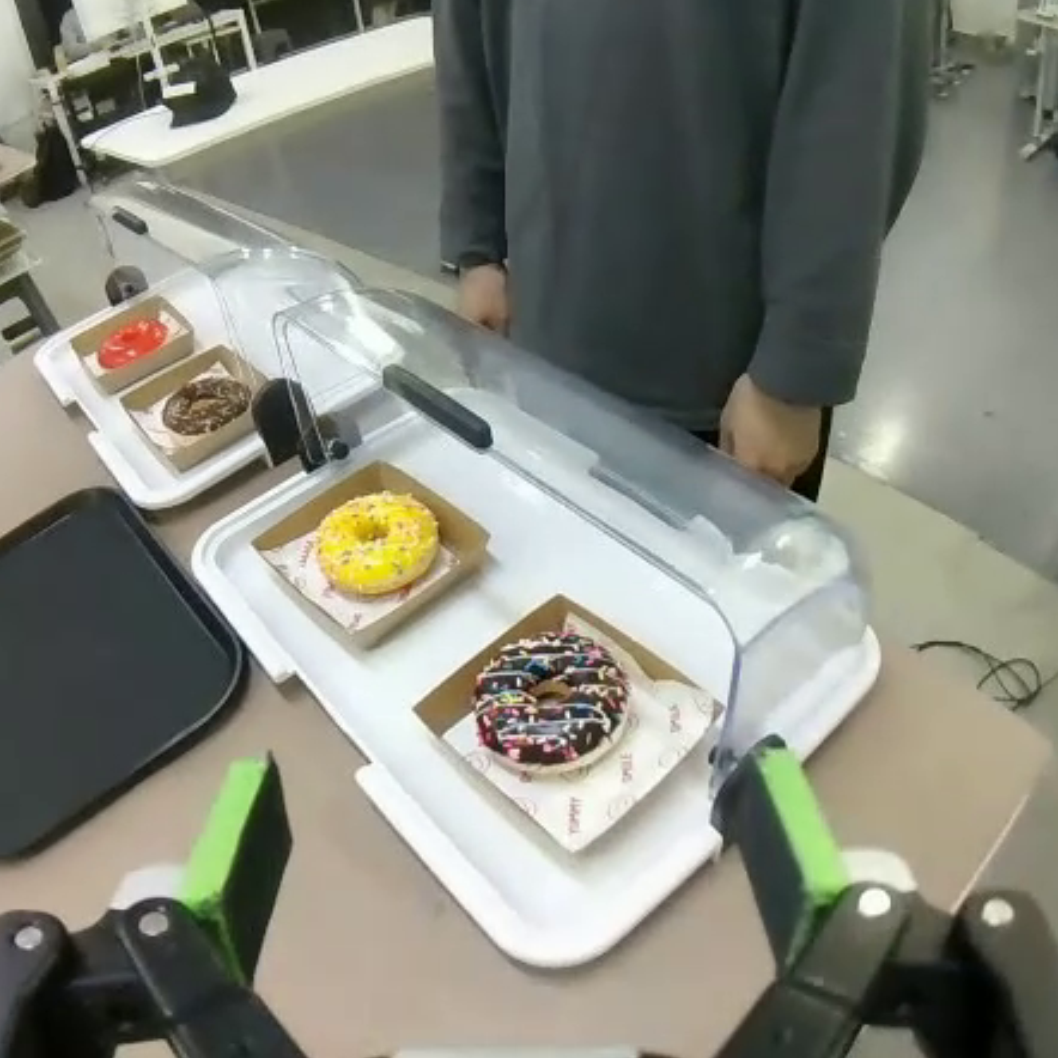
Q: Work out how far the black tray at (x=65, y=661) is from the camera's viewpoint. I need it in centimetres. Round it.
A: Approx. 63 cm
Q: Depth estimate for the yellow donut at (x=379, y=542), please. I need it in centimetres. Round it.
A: Approx. 62 cm
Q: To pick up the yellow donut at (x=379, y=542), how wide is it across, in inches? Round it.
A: Approx. 3 in
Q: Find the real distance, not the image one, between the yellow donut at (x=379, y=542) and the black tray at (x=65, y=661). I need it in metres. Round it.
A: Approx. 0.28 m
